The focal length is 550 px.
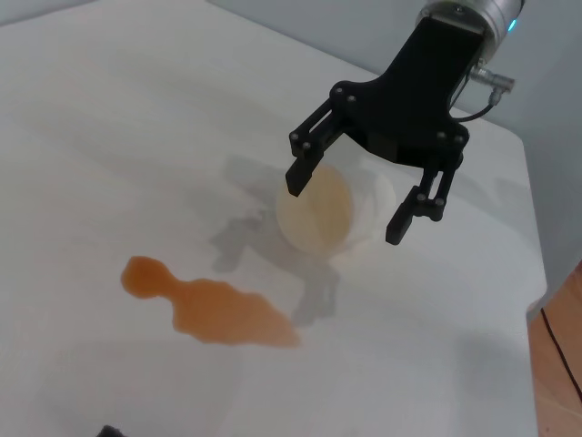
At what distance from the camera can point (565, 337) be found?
1403mm

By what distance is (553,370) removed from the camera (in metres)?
1.284

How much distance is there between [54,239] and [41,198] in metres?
0.043

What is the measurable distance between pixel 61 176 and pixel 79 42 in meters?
0.252

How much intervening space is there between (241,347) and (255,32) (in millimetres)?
603

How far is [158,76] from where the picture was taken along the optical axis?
0.599 m

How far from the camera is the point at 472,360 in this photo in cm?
39.7

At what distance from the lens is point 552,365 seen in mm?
1296

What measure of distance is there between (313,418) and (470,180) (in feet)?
1.363

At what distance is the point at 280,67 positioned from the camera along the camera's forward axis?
2.423 feet

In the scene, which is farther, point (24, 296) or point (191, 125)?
point (191, 125)

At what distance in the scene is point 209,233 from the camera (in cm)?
41.6

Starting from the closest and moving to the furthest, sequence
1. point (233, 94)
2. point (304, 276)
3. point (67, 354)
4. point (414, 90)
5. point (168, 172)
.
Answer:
1. point (67, 354)
2. point (414, 90)
3. point (304, 276)
4. point (168, 172)
5. point (233, 94)

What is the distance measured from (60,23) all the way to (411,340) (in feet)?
1.677

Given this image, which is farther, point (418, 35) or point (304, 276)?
point (304, 276)

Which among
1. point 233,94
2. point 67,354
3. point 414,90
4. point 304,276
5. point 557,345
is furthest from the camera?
point 557,345

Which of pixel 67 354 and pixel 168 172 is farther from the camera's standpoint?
pixel 168 172

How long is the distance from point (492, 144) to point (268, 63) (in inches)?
12.70

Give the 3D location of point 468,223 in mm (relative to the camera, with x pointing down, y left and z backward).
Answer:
(3, -184, -559)

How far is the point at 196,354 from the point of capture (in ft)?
1.061

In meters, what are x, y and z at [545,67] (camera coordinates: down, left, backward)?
(-0.212, -0.360, -0.774)

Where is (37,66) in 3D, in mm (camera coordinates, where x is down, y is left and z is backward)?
(-146, 235, -531)

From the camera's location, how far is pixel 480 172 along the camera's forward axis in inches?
26.38
